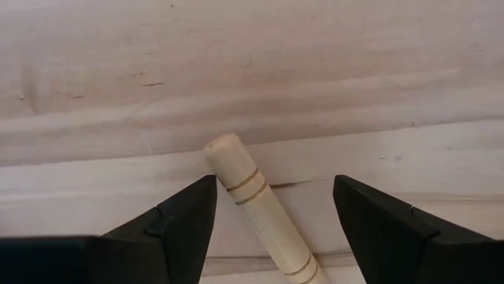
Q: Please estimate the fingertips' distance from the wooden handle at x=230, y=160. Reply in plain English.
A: Straight-line range from the fingertips to the wooden handle at x=230, y=160: 24 millimetres.
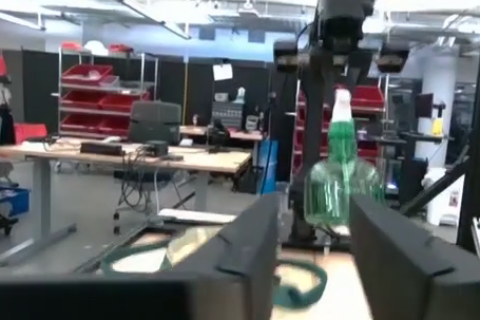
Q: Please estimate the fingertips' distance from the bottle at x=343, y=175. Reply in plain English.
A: Straight-line range from the fingertips to the bottle at x=343, y=175: 251 millimetres.
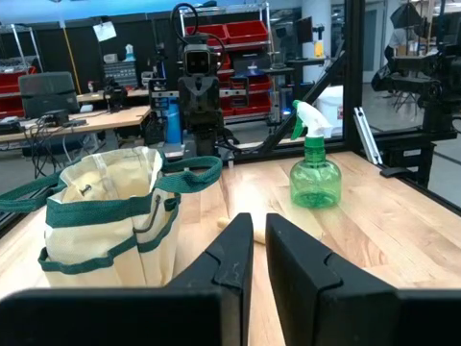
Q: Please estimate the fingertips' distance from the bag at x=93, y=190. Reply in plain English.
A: Straight-line range from the fingertips to the bag at x=93, y=190: 345 millimetres.
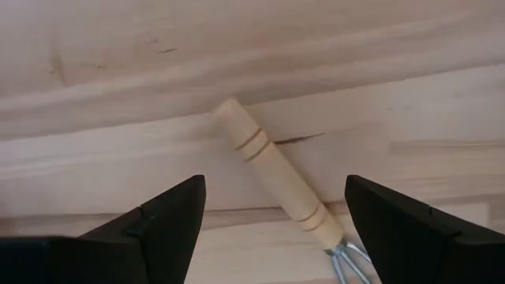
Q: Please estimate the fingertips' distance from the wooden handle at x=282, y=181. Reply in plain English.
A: Straight-line range from the fingertips to the wooden handle at x=282, y=181: 10 millimetres.
